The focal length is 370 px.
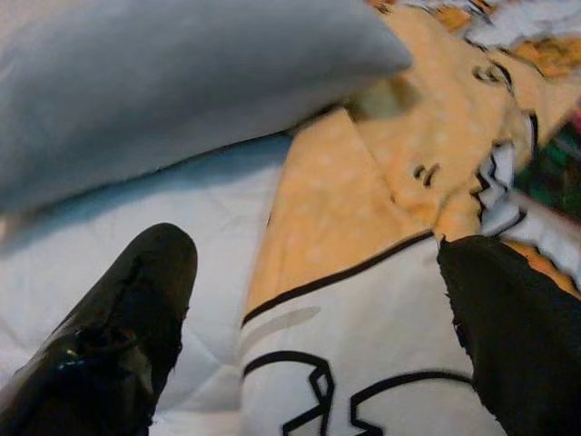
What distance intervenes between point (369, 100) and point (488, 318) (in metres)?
0.300

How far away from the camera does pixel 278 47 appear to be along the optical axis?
0.294 metres

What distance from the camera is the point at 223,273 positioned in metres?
0.291

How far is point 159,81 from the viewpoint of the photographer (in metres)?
0.292

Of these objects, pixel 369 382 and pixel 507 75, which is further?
pixel 507 75

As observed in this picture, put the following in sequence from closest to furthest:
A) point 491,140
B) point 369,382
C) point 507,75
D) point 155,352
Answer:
point 155,352, point 369,382, point 491,140, point 507,75

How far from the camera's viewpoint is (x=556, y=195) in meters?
0.277

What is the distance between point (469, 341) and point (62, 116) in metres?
0.323

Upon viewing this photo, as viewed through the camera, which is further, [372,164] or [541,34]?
[541,34]

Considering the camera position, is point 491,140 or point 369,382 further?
point 491,140

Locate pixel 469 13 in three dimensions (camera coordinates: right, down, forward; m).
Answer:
(0.277, -0.310, 0.564)

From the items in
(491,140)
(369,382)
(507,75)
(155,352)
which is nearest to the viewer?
(155,352)

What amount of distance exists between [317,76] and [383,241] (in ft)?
0.512

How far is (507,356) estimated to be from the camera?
2.94 inches

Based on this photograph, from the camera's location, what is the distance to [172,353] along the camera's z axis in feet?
0.250

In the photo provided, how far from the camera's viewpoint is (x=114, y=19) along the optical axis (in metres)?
0.298

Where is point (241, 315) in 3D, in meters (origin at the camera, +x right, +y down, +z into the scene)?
(-0.035, 0.073, 0.269)

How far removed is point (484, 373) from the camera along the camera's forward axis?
8.3 cm

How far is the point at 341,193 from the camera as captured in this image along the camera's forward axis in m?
0.280

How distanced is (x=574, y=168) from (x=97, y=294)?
1.157ft

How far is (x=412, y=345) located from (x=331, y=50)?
22.8 centimetres

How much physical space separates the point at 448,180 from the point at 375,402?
0.521 feet

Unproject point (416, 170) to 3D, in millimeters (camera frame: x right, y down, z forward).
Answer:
(96, -34, 280)
